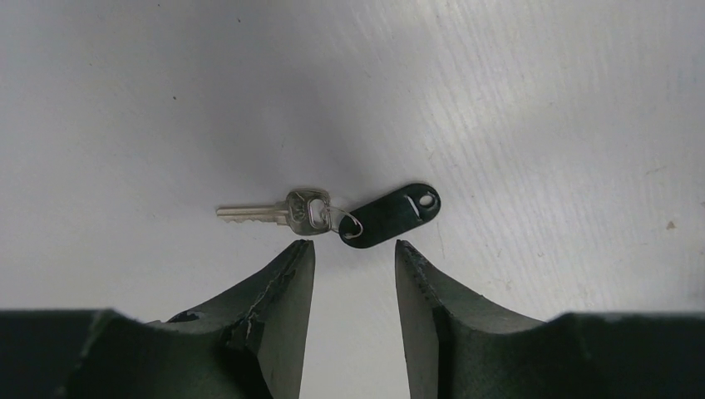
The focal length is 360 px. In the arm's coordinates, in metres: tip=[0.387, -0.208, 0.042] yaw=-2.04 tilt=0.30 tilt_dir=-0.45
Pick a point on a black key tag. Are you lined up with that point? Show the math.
Black key tag: pixel (405, 209)
Spot straight below the gripper: (354, 218)
Offset right in the image ≈ 0.023 m
Offset up in the image ≈ 0.006 m
Image right, in the arm's axes = (cos(yaw), sin(yaw)) = (cos(-2.04), sin(-2.04)) = (-0.452, -0.892)
Image up, in the arm's axes = (-sin(yaw), cos(yaw)) = (0.892, -0.452)
Move = offset right × image right + offset up × image up = 0.023 × (-0.452, -0.892) + 0.006 × (0.892, -0.452) = (-0.005, -0.023) m
Target = tip + move = (0.387, -0.208) + (-0.005, -0.023) = (0.382, -0.231) m
Length of the move = √((-0.005)² + (-0.023)²) = 0.024 m
Lined up (within 0.02 m)? 0.024 ≥ 0.02, so no
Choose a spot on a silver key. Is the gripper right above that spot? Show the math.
Silver key: pixel (292, 214)
Spot straight below the gripper: (354, 218)
Offset right in the image ≈ -0.029 m
Offset up in the image ≈ 0.001 m
Image right, in the arm's axes = (cos(yaw), sin(yaw)) = (cos(-2.04), sin(-2.04)) = (-0.452, -0.892)
Image up, in the arm's axes = (-sin(yaw), cos(yaw)) = (0.892, -0.452)
Move = offset right × image right + offset up × image up = -0.029 × (-0.452, -0.892) + 0.001 × (0.892, -0.452) = (0.014, 0.025) m
Target = tip + move = (0.387, -0.208) + (0.014, 0.025) = (0.401, -0.183) m
Length of the move = √(0.014² + 0.025²) = 0.029 m
Lined up (within 0.02 m)? 0.029 ≥ 0.02, so no
